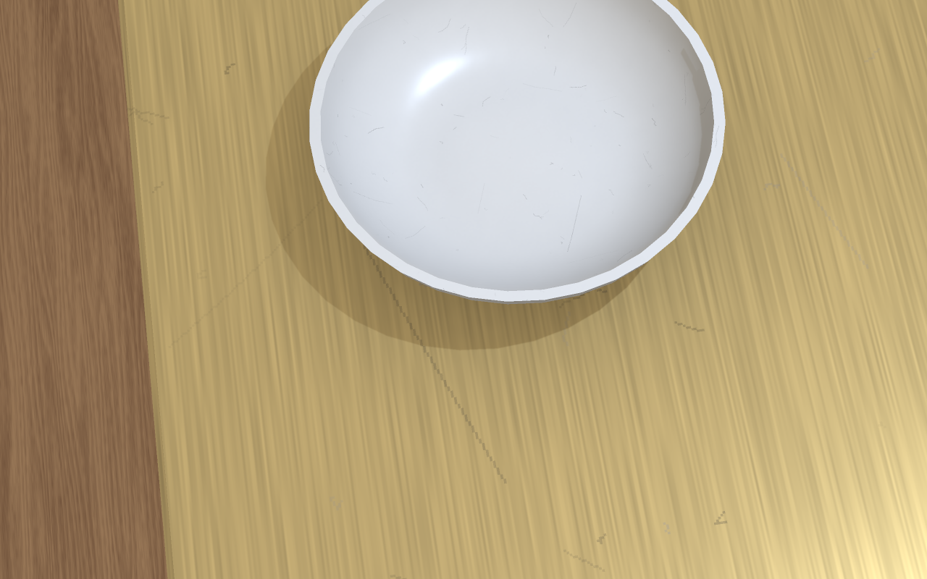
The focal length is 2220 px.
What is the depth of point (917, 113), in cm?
62.2
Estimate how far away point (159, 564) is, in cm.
125.1
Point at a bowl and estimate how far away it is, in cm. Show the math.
Pixel: (516, 140)
Edge pixels: (312, 151), (721, 151)
Size in the image = 721 − 312 = 409 px
True size ≈ 10.9 cm
Distance from the camera = focal length × true size / size in the image = 2220 × 10.9 / 409 = 59.2 cm
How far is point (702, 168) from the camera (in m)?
0.589
